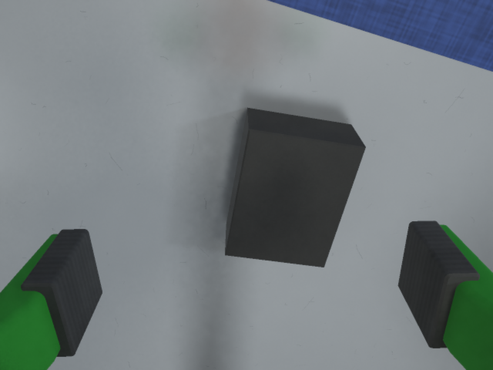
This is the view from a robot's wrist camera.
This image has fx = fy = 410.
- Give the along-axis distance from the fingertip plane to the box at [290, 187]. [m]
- ~0.098 metres.
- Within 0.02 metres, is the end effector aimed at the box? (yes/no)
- No.
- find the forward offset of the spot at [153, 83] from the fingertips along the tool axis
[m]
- ~0.125 metres.
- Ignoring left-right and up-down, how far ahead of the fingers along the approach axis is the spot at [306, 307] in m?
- ~0.136 metres.
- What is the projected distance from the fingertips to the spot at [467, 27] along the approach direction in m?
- ~0.124 metres.
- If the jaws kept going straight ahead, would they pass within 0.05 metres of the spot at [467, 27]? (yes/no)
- No.
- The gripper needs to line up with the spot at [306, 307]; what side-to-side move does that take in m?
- Right by 0.043 metres.
